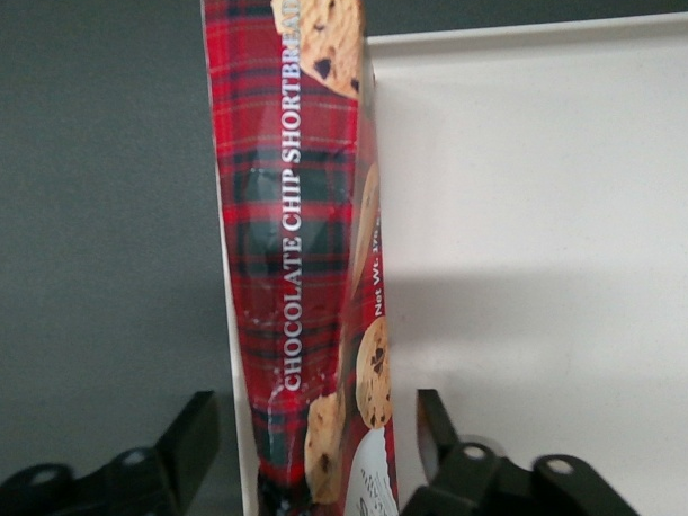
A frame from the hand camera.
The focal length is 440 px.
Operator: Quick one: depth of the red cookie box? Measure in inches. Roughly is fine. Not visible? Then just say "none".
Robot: Roughly 4 in
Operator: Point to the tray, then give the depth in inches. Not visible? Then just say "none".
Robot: (545, 208), 8 in
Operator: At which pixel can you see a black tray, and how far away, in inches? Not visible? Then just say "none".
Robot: none
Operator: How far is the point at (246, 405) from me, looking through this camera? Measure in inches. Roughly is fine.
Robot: Roughly 8 in
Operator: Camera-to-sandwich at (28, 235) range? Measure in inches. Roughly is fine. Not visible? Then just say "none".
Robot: none
